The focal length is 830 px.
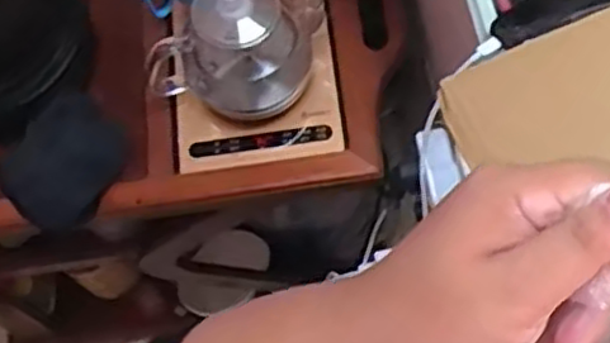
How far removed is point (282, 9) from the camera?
884 mm

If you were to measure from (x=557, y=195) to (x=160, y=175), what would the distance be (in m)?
0.712

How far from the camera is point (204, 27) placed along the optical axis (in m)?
0.853

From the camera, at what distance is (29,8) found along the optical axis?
36.10 inches

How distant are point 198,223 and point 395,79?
31.8cm

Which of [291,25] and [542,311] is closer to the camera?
[542,311]

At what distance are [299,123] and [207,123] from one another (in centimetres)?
10.7

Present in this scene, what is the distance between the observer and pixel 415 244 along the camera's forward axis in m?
0.305

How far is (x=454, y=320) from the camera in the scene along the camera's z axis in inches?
11.07

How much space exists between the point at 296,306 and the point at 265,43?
585 millimetres

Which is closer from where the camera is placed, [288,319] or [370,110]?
[288,319]

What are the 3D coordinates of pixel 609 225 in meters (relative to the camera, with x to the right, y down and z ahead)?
(0.104, 0.019, 0.276)

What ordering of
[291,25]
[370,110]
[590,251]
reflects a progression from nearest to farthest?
[590,251] → [291,25] → [370,110]

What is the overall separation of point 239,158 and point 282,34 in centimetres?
15.4

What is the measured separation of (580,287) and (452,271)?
0.047 metres

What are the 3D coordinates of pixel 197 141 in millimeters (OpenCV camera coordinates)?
(-124, -36, 971)

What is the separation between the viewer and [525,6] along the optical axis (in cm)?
69.1

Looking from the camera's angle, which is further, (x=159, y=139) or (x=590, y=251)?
(x=159, y=139)

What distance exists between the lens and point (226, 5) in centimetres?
83.7

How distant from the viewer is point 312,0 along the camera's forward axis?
0.927m

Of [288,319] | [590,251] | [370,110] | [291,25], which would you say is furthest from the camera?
[370,110]

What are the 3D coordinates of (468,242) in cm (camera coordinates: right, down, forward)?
(5.7, 2.5, 28.5)

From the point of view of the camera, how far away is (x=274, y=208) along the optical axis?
1.036 meters
